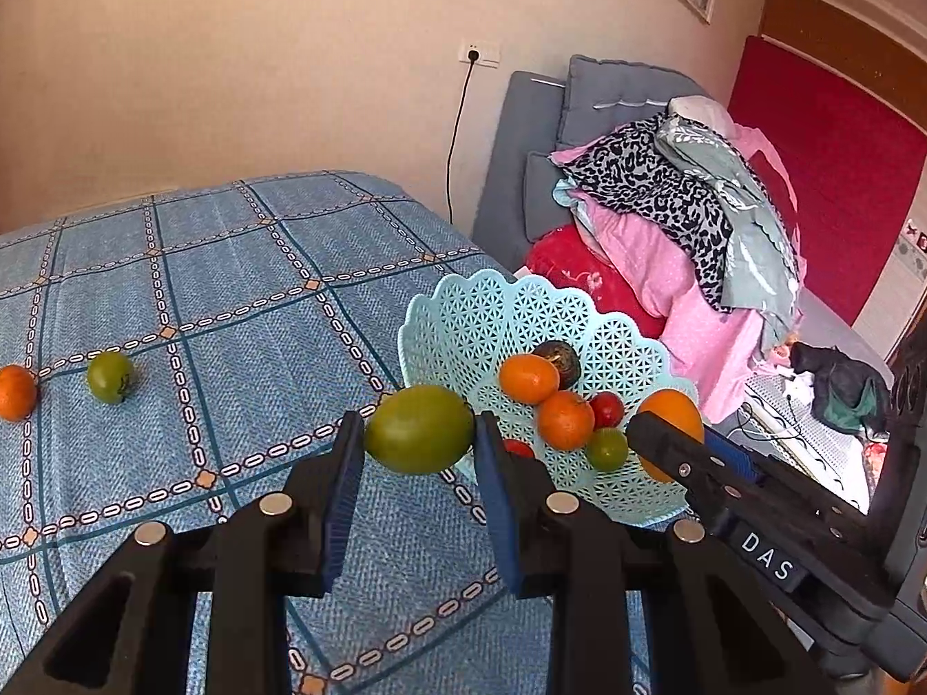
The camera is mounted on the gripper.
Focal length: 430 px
**Question:** Out of the green tomato and the blue checked bedspread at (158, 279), which one is the farther away?
**Answer:** the blue checked bedspread

**Question:** i wonder if the green lemon-shaped fruit is wider than 7.6 cm
Return a boolean.
**Answer:** false

**Question:** How far is the green lemon-shaped fruit from me, looking through this camera? Roughly is fine.
**Answer:** ~11 cm

